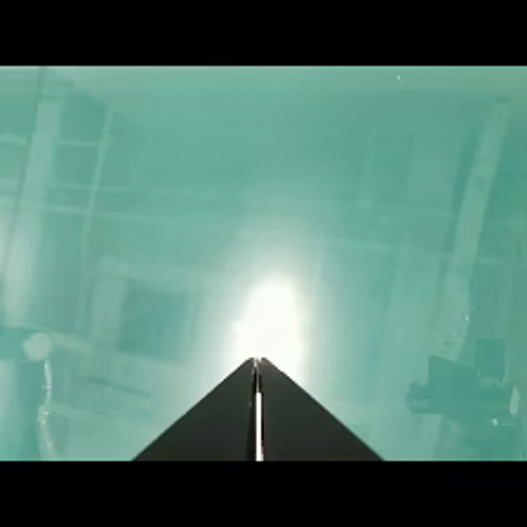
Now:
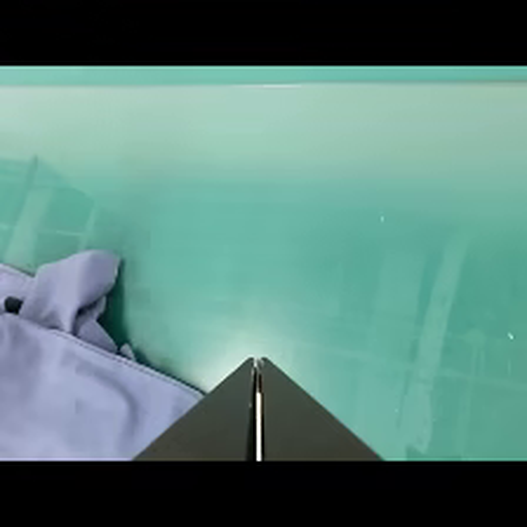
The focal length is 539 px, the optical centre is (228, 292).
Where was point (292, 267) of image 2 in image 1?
[290, 152]
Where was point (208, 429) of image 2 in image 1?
on the gripper
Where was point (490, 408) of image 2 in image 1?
out of view
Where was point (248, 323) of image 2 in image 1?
[241, 224]
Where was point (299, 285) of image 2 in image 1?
[299, 174]
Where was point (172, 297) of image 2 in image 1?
[155, 201]
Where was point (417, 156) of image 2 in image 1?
out of view
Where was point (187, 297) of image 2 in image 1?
[171, 200]
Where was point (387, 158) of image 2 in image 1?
out of view
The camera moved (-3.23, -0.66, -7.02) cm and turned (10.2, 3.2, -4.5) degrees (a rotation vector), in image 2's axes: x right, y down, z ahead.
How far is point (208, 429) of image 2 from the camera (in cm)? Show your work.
In image 1: it moves with the camera, so can't triangulate
Depth ≈ 11.6 cm
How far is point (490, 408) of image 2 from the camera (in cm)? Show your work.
In image 1: out of view, so can't triangulate
Depth ≈ 43.8 cm
